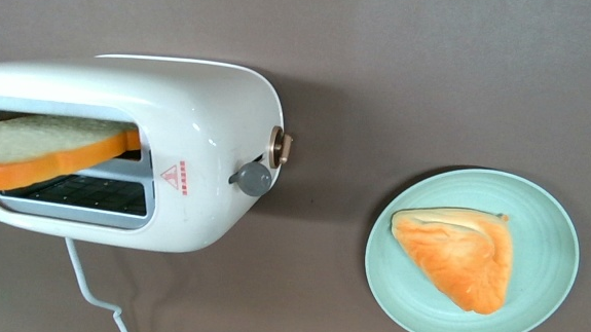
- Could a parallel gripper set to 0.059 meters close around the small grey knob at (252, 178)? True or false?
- True
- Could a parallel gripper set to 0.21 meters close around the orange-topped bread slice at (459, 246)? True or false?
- True
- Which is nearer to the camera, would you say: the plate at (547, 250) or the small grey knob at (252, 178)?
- The small grey knob
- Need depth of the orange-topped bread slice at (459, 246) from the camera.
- About 36.8 centimeters
